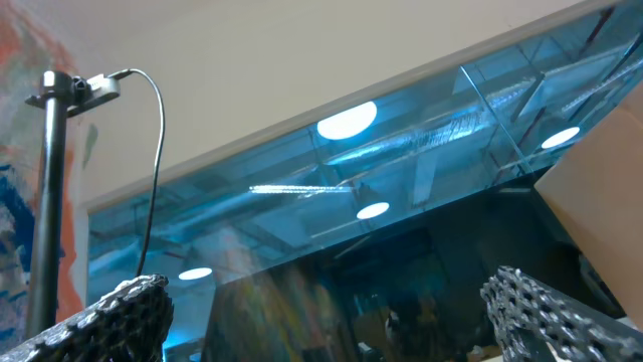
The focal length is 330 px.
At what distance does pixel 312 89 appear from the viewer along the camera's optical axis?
4.327 ft

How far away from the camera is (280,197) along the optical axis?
3081 millimetres

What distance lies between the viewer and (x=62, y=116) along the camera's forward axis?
36.2 centimetres

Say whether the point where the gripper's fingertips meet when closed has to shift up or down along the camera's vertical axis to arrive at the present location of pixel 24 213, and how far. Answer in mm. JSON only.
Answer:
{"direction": "down", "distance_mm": 88}

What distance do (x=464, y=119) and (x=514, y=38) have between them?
1915 millimetres

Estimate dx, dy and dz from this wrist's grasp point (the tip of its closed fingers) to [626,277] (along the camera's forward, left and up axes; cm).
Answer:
(64.9, -70.9, -18.9)

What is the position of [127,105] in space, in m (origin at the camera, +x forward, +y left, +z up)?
(1.439, 0.850, 0.331)

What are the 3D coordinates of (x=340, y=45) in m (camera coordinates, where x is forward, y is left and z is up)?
(1.344, -0.090, 0.552)

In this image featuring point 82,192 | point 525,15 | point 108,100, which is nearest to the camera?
point 108,100

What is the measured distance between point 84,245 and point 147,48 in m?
0.926

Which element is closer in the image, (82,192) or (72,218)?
(72,218)

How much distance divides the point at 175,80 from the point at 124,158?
0.405 meters

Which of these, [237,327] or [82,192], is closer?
[82,192]

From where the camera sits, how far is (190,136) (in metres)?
1.372

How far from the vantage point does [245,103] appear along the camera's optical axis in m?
1.361

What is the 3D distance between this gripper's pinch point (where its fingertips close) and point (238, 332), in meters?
2.630

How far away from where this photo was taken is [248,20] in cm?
146.2

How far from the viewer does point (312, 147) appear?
9.375ft

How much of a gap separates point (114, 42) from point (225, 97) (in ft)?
2.351

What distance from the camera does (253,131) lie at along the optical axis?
4.345 feet

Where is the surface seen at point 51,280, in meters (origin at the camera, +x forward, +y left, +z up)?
(0.283, 0.234, -0.088)

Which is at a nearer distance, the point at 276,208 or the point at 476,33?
the point at 476,33

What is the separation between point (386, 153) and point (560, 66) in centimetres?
161.1

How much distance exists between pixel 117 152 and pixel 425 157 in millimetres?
2647

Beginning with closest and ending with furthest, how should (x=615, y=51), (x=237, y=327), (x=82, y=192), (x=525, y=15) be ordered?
1. (x=525, y=15)
2. (x=82, y=192)
3. (x=237, y=327)
4. (x=615, y=51)

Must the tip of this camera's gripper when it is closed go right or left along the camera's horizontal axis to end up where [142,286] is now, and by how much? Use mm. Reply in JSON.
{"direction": "left", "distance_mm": 48}

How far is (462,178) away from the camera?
3478mm
